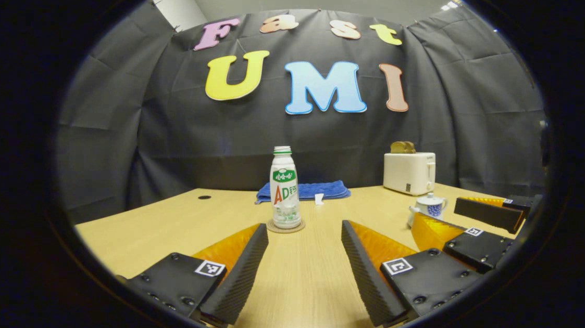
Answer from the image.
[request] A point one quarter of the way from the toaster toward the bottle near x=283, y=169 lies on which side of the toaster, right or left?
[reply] left
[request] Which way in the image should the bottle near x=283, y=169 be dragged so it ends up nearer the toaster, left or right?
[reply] right
